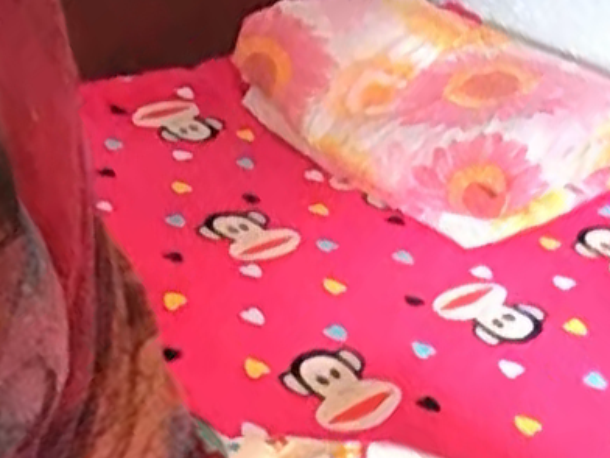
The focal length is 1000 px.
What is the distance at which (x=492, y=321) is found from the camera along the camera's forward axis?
4.626 feet

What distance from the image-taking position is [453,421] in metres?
1.232

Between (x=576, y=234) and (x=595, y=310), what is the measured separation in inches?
7.66

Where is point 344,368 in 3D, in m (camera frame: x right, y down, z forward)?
(0.052, 0.181, 1.295)

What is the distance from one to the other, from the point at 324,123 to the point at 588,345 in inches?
24.88

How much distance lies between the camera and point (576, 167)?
1.604 metres

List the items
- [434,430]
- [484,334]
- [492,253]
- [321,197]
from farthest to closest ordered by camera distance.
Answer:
[321,197]
[492,253]
[484,334]
[434,430]

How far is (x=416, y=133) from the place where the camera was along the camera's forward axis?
155.6 centimetres

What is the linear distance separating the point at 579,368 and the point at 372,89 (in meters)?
0.700

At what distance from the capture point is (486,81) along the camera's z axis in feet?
5.557

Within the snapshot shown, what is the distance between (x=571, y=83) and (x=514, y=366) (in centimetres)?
54.9

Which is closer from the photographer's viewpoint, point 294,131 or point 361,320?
point 361,320

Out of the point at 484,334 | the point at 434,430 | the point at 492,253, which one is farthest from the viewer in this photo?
the point at 492,253

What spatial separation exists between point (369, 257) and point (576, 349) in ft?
1.162

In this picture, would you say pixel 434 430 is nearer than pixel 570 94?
Yes

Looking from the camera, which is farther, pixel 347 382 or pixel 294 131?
pixel 294 131

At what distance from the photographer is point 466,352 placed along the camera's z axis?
134.4 cm

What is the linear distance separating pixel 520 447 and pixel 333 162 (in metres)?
0.672

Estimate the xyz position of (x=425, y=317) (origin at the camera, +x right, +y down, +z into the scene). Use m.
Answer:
(0.171, 0.125, 1.403)

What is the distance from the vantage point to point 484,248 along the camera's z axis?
4.933 ft

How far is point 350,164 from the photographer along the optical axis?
168.6 centimetres

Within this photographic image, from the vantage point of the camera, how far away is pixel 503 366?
4.327 feet

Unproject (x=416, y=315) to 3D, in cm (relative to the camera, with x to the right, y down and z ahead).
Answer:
(15.8, 12.3, 140.8)
